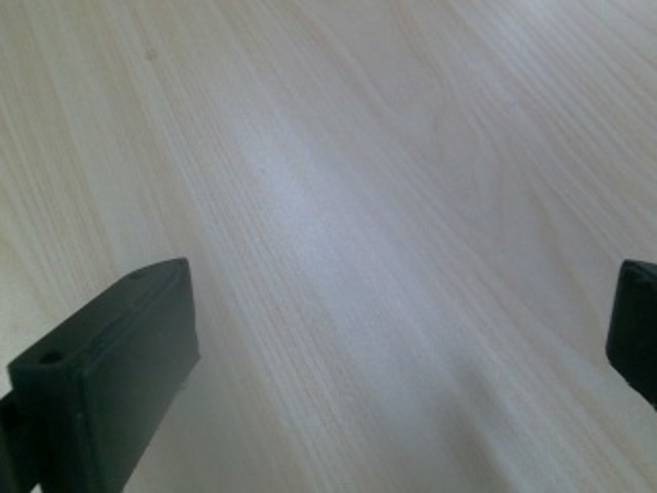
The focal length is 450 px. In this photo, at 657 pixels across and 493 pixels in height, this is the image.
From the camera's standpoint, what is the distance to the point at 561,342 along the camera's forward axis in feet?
0.481

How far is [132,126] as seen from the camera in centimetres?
18.8

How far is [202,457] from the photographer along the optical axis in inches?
5.38

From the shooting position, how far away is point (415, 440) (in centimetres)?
13.6

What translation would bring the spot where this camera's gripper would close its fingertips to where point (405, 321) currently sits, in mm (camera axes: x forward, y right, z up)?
(40, 9, -19)

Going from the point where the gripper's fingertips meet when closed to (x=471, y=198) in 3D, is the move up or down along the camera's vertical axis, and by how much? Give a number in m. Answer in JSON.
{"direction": "up", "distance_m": 0.025}

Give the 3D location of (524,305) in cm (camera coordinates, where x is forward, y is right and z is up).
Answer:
(15.2, 6.9, -2.1)

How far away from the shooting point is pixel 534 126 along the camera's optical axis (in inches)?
7.24

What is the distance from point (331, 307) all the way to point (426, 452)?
0.055 m

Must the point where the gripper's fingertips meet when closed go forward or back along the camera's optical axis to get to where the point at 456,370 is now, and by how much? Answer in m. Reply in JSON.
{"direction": "forward", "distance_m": 0.033}

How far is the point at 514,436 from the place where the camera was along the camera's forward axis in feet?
0.444

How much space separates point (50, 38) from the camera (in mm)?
210

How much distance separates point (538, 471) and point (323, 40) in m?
0.193

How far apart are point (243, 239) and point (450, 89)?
0.365ft

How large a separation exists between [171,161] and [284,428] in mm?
110

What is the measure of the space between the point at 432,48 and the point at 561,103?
63 millimetres

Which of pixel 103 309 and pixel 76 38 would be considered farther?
pixel 76 38

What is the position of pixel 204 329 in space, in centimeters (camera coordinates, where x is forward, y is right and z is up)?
(15.3, -4.1, -2.8)

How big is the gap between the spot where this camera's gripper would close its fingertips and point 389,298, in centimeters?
4.5

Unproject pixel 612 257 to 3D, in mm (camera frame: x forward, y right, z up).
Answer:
(159, 106, -4)

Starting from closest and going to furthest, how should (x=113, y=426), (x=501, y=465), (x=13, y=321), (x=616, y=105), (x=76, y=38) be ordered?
(x=113, y=426)
(x=501, y=465)
(x=13, y=321)
(x=616, y=105)
(x=76, y=38)

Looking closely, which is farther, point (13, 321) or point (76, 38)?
point (76, 38)

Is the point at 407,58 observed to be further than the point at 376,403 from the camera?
Yes

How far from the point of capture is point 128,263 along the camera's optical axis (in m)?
0.163

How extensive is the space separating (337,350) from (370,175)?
0.228 feet

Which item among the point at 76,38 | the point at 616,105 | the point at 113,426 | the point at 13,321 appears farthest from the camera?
the point at 76,38

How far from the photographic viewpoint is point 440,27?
209 millimetres
